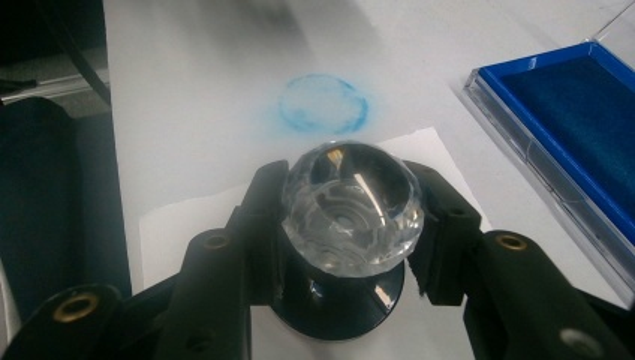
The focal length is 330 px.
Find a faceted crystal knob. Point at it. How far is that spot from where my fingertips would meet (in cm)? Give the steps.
Where the fingertips would meet: pixel (342, 198), depth ≈ 11.2 cm
Faceted crystal knob: pixel (351, 195), depth ≈ 8.6 cm
Ahead = object depth − fingertip depth = 8.6 − 11.2 = -2.6 cm
Right of the fingertips ≈ 0.0 cm
Down from the fingertips ≈ -0.2 cm
Straight-line distance = √(ahead² + right² + down²) = √((-2.6)² + 0.0² + (-0.2)²) = 2.6 cm
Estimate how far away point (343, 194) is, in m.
0.086
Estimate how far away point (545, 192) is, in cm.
15.6
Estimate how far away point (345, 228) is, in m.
0.082
